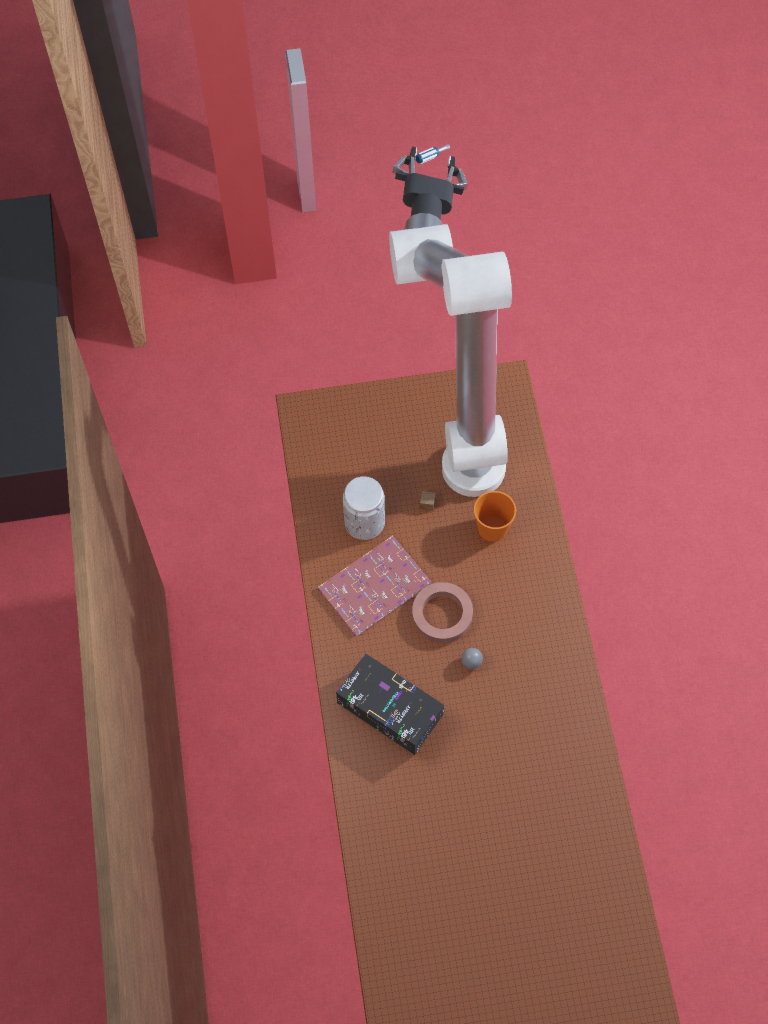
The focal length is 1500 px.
The cube near (427, 500) appears at a camera distance of 2.92 meters.
Measured from the camera, the book near (374, 585) is 2.86 meters away.
The distance from the camera to the cup near (494, 514) is 2.92 meters.
Taking depth into account, the point at (573, 358) and the point at (495, 491) are 1.38 meters apart.
From the lens, the point at (495, 491) is about 2.86 meters away.
From where the picture was taken, the box near (390, 704) is about 2.70 meters away.
